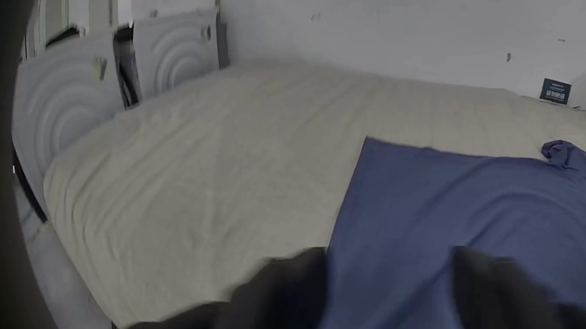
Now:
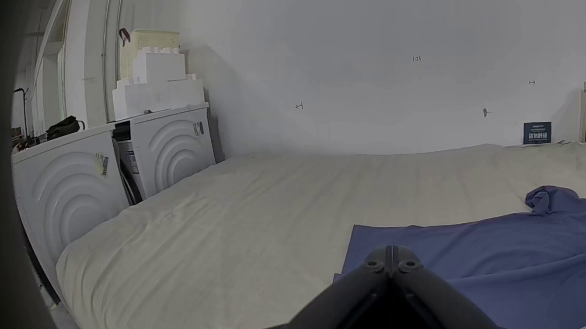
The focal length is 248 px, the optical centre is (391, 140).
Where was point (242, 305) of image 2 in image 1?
[234, 210]
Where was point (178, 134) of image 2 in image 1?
[184, 37]
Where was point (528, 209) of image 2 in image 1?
[544, 159]
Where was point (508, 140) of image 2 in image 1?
[525, 90]
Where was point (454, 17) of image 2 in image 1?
out of view
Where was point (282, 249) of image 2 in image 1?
[285, 153]
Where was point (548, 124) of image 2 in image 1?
[567, 86]
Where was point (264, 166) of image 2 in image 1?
[271, 73]
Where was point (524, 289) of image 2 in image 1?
[538, 235]
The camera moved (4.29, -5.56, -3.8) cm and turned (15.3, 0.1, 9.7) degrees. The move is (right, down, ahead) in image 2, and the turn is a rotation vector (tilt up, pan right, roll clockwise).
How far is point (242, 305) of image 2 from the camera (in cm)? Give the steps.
In image 1: (234, 210)
Lens distortion: too large to triangulate
Depth ≈ 30.7 cm
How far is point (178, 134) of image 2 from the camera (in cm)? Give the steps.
In image 1: (184, 37)
Lens distortion: too large to triangulate
Depth ≈ 97.6 cm
